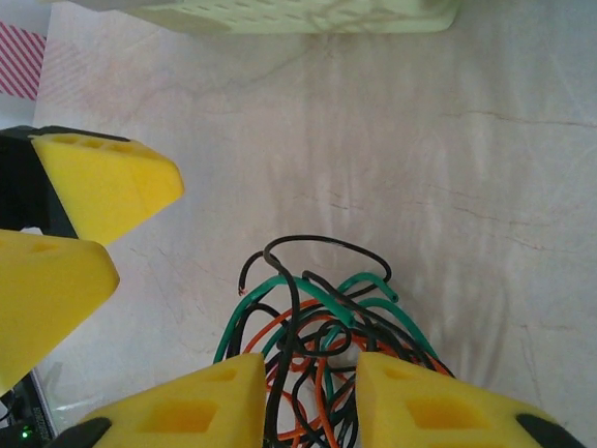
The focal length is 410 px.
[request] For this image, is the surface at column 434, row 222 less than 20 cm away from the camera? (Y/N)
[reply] Y
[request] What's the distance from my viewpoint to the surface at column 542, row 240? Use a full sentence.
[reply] The surface at column 542, row 240 appears at a camera distance of 11.7 cm.
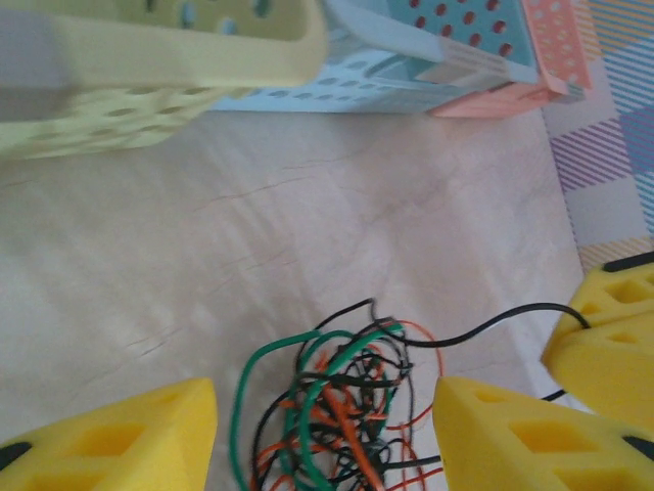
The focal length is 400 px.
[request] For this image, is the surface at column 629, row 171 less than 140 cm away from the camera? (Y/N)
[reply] Y
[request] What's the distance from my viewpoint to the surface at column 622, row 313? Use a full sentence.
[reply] The surface at column 622, row 313 appears at a camera distance of 11.3 cm.
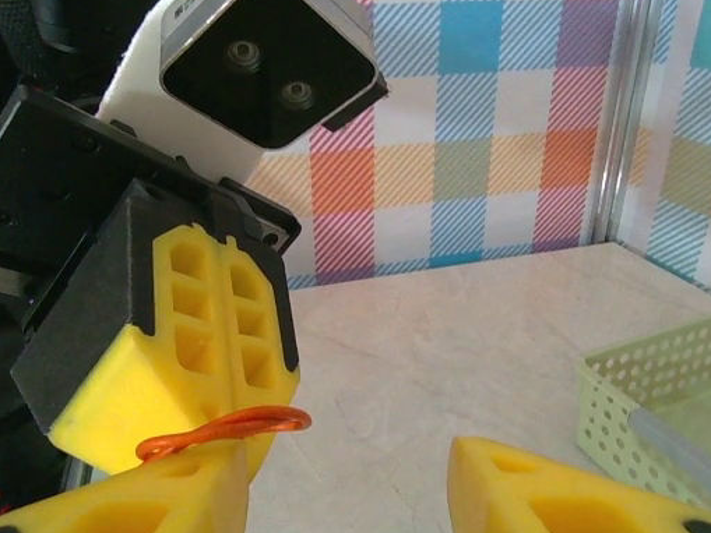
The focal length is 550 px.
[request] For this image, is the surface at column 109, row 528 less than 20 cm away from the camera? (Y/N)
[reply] Y
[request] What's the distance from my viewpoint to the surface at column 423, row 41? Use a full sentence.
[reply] The surface at column 423, row 41 appears at a camera distance of 68.9 cm.
